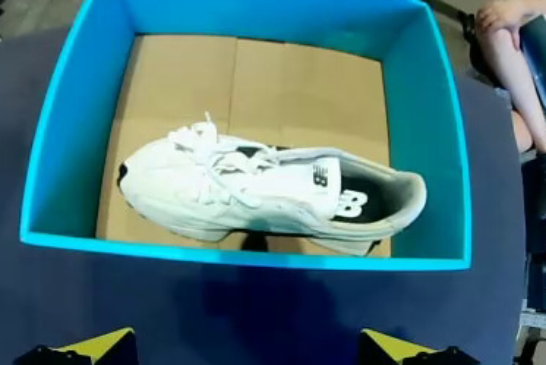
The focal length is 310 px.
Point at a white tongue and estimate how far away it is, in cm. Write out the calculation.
Position in the image: (311, 183)
Edge pixels: (246, 188), (340, 188)
Size in the image = 340 − 246 = 94 px
Real size ≈ 7.5 cm
Depth = focal length × real size / size in the image = 310 × 7.5 / 94 = 24.7 cm
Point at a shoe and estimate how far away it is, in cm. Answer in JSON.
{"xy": [204, 183], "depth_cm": 26.0}
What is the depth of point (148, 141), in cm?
34.2
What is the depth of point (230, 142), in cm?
26.4
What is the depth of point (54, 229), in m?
0.235
